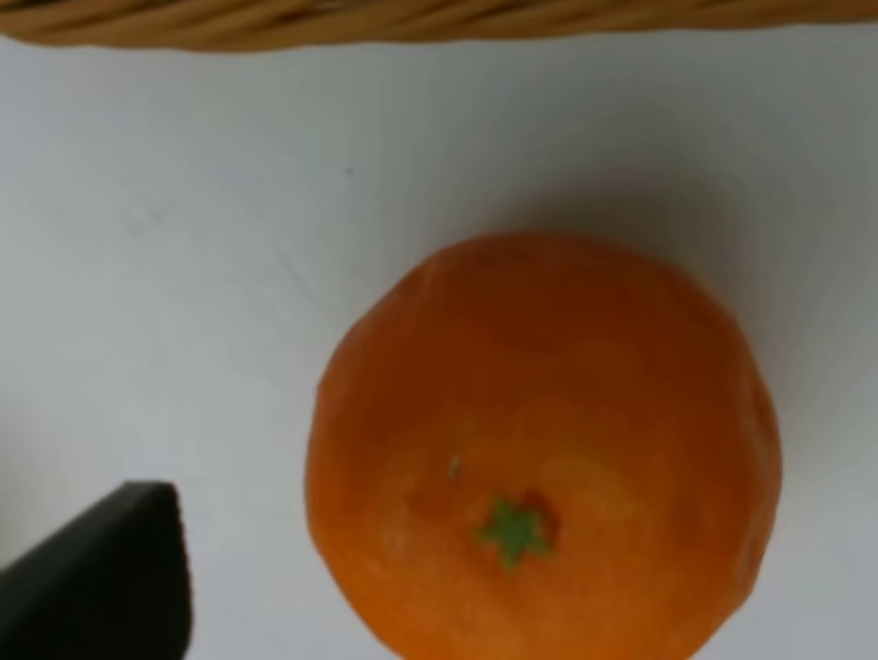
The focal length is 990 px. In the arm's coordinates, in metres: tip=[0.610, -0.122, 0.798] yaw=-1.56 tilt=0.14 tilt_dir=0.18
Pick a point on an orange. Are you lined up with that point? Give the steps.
Orange: pixel (541, 448)
Where the gripper would land: (560, 465)
Gap right in the image ≈ -0.003 m
Gap up in the image ≈ 0.002 m
Image right, in the arm's axes = (cos(yaw), sin(yaw)) = (cos(-1.56), sin(-1.56)) = (0.011, -1.000)
Image up, in the arm's axes = (-sin(yaw), cos(yaw)) = (1.000, 0.011)
Move = gap right × image right + gap up × image up = -0.003 × (0.011, -1.000) + 0.002 × (1.000, 0.011) = (0.002, 0.003) m
Goal = tip + move = (0.610, -0.122) + (0.002, 0.003) = (0.612, -0.119) m
Distance to move = √(0.002² + 0.003²) = 0.004 m
Lined up (within 0.02 m)? 0.004 < 0.02, so yes
